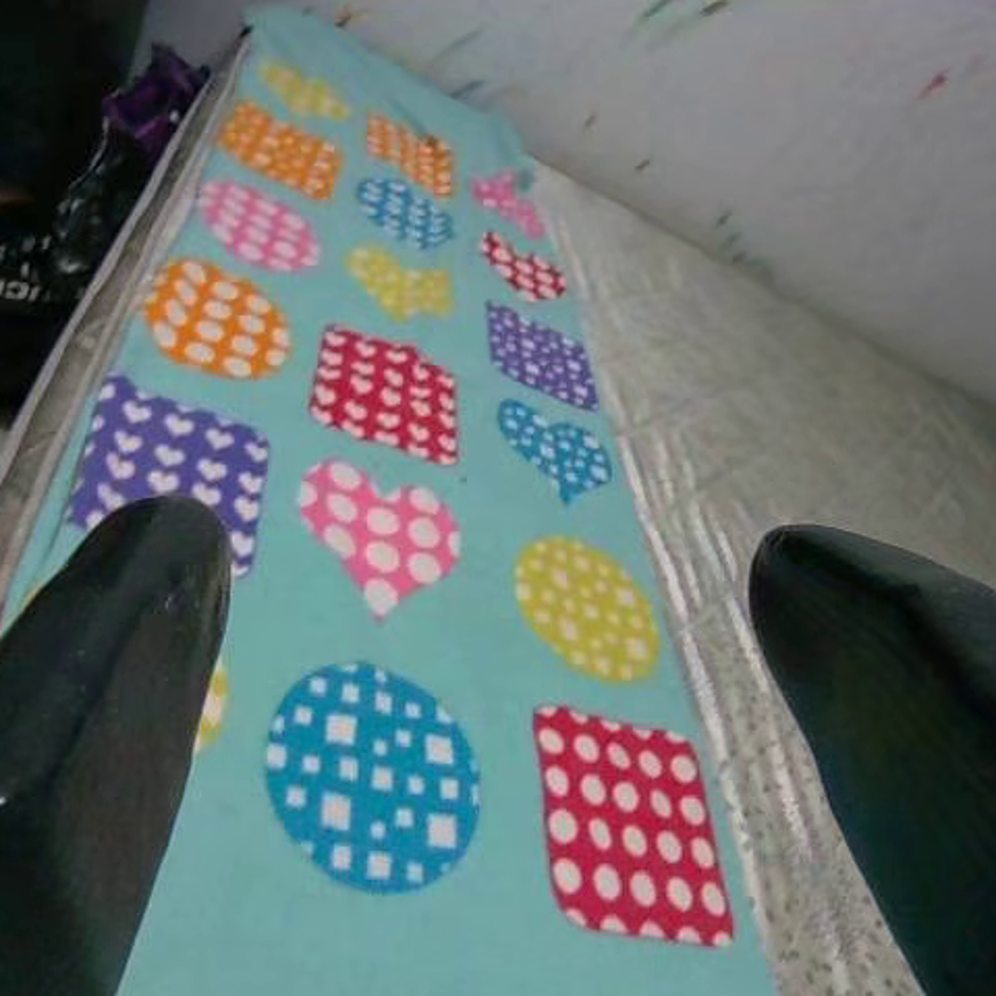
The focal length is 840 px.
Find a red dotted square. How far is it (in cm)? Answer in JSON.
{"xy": [633, 860], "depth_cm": 51.4}
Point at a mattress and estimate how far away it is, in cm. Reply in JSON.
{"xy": [758, 416], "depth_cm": 109.2}
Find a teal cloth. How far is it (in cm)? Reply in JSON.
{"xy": [247, 918], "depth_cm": 38.3}
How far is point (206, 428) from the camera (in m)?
0.58
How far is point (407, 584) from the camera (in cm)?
57.8
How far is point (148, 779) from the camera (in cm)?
7.6
